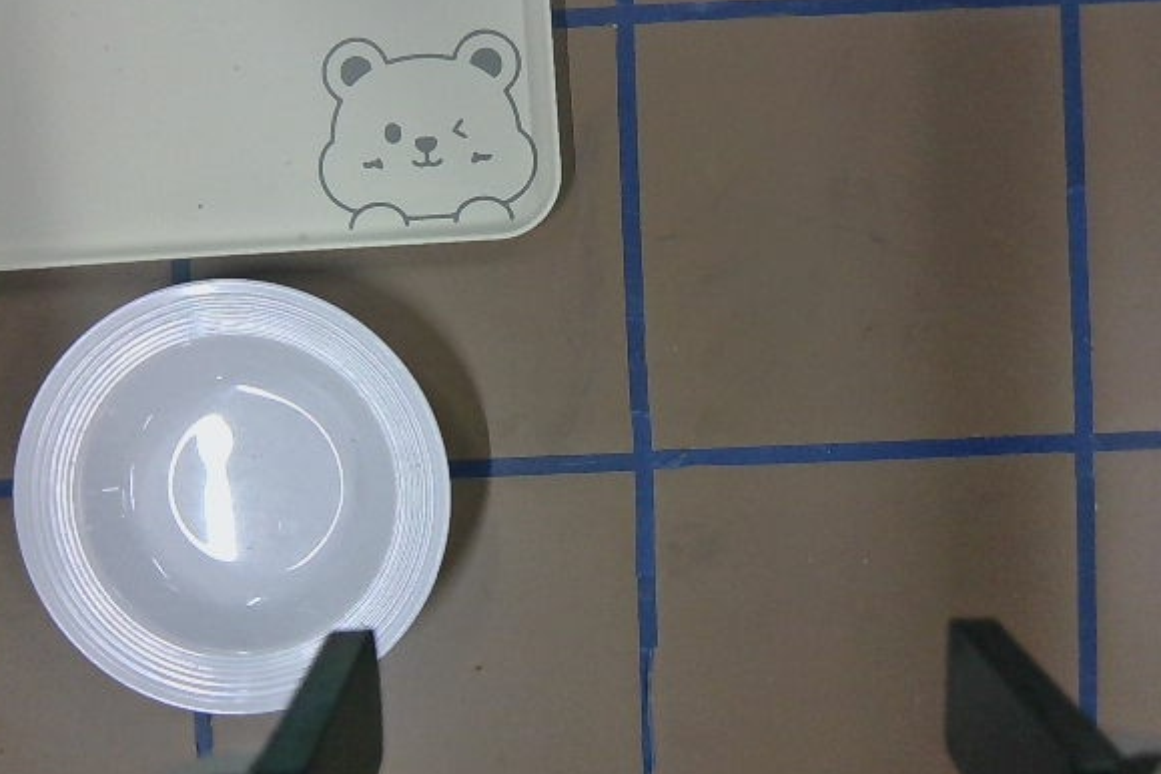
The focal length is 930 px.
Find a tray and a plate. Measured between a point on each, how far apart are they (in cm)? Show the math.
Tray: at (205, 71), depth ≈ 49.2 cm
Plate: at (235, 494), depth ≈ 49.7 cm
Gap in the image plane ≈ 22.6 cm
Depth gap = 49.7 - 49.2 = 0.5 cm
Distance = √(gap in the image plane² + depth gap²) = √(22.6² + 0.5²) = 22.6 cm
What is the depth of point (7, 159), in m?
0.493
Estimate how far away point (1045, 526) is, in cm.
50.1
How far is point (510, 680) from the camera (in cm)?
50.6
